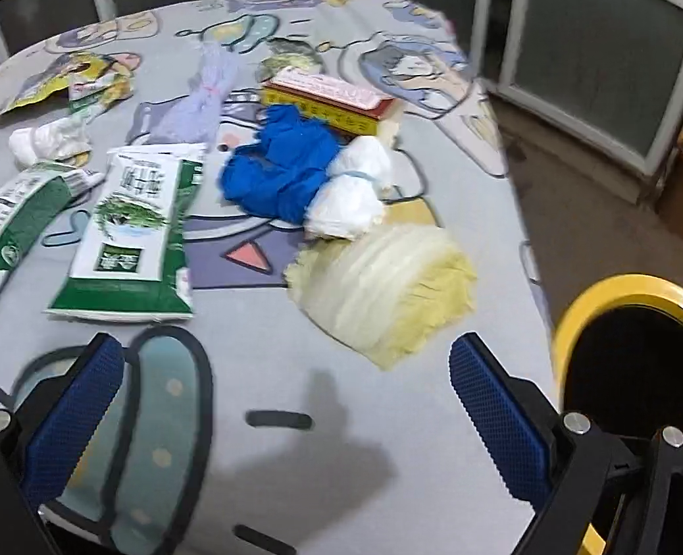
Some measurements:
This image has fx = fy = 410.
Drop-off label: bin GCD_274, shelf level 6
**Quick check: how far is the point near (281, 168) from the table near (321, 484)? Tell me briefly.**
Straight line: 20.1 cm.

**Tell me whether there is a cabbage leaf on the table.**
Yes, there is a cabbage leaf on the table.

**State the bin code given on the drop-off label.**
GCD_274

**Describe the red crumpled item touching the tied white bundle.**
It's blue, not red.

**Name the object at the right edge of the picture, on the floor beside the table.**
A black bin with a yellow rim

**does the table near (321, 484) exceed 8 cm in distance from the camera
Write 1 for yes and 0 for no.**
1

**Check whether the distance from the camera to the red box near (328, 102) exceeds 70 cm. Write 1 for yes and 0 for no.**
0

